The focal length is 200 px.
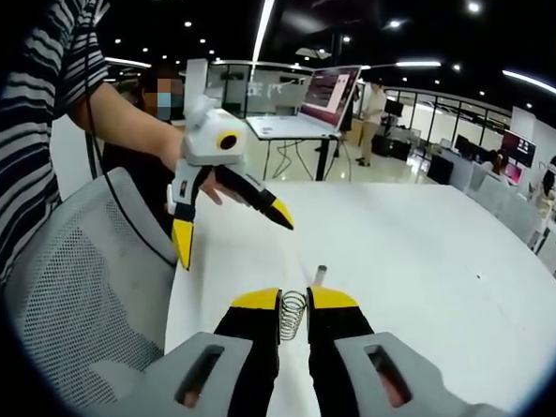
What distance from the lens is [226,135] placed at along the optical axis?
8.42 inches

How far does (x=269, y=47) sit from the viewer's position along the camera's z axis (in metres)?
3.899

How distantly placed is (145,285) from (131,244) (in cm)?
6.1

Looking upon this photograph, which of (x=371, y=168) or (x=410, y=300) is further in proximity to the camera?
(x=371, y=168)

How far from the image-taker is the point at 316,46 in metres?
3.648

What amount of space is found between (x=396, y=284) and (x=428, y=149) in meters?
5.029

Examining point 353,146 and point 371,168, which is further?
point 353,146

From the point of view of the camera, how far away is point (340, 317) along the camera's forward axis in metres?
0.074

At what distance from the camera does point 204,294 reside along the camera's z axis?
247mm

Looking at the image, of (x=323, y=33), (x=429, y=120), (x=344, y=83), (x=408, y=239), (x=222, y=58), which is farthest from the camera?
(x=222, y=58)

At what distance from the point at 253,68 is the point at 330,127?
5.203m

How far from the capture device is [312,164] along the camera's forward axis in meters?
2.985

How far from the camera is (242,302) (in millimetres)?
90

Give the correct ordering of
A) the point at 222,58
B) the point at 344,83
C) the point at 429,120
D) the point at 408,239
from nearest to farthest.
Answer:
the point at 408,239 → the point at 344,83 → the point at 429,120 → the point at 222,58

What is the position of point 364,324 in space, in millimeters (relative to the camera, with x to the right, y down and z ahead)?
(34, 47, 65)

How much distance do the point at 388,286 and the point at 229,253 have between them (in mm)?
274

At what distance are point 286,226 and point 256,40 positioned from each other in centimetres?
530.7

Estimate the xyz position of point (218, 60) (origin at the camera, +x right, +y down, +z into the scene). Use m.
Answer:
(-1.666, -3.998, 4.133)

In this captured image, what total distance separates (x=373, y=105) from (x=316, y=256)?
3231 millimetres

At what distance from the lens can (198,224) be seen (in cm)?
38.5

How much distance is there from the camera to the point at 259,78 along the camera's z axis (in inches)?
177.86

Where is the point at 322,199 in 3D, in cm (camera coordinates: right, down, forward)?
(11.8, -2.5, 52.3)

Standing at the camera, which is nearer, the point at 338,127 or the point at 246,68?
the point at 338,127
